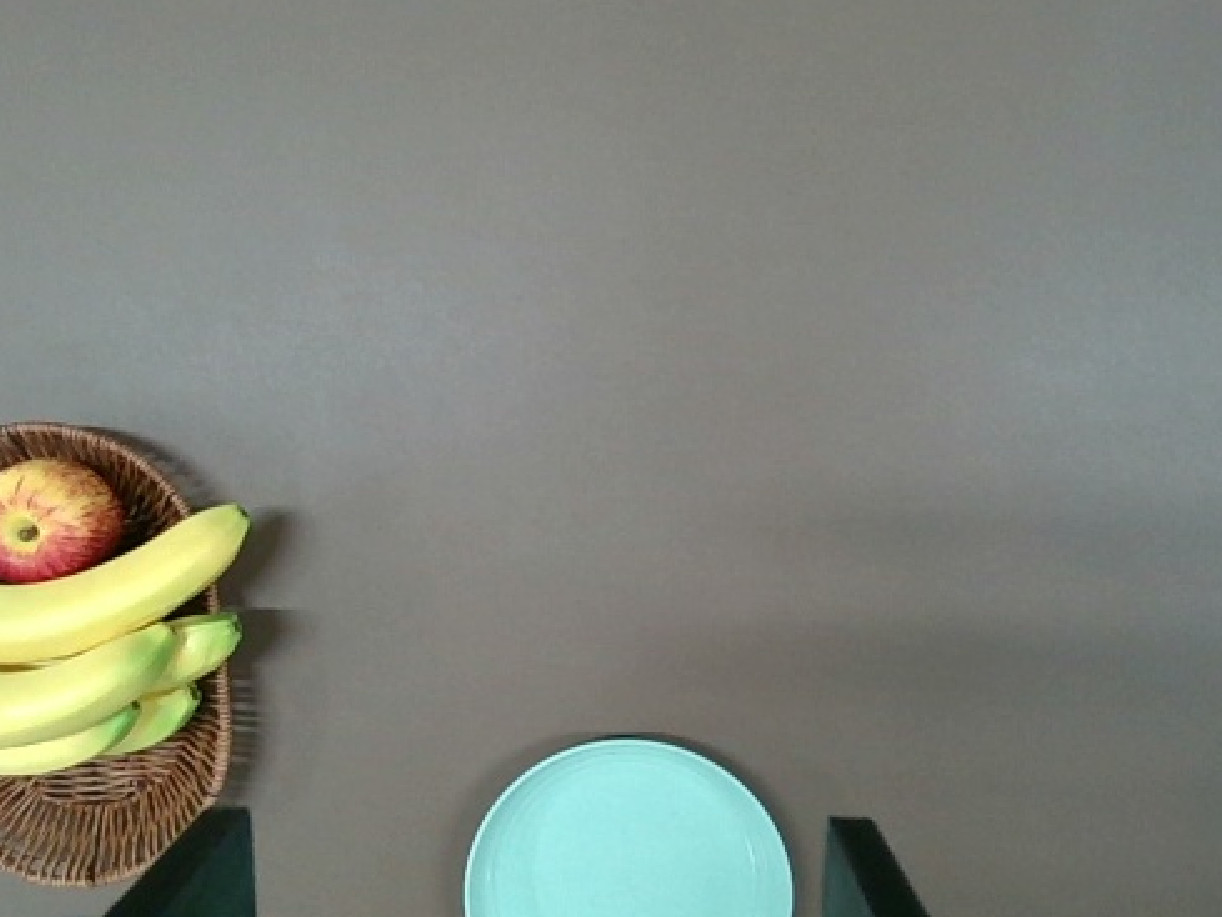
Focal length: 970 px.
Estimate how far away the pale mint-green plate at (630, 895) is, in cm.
59.1
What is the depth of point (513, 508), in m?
0.589
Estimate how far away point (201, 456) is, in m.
0.590
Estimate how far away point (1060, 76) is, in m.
0.559
